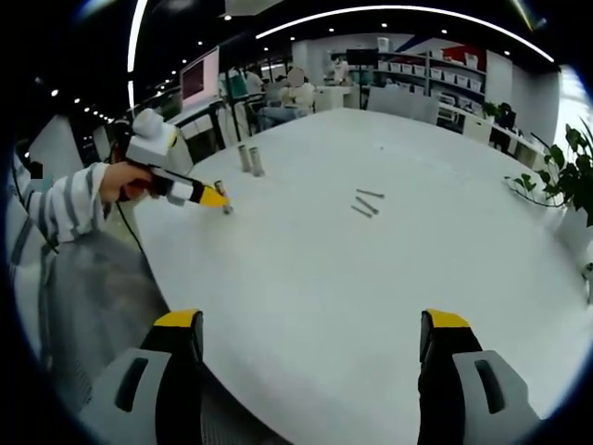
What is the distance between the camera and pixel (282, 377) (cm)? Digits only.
14.1
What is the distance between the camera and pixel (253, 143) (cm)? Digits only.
62.0
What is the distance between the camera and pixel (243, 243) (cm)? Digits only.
27.4
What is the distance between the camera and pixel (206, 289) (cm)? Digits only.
21.9
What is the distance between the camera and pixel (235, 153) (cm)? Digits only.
56.5
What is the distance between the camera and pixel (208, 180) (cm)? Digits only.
44.8
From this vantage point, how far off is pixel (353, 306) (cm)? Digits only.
19.1
